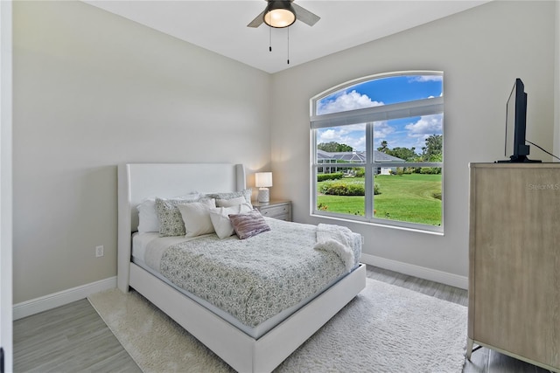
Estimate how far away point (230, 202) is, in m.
3.135
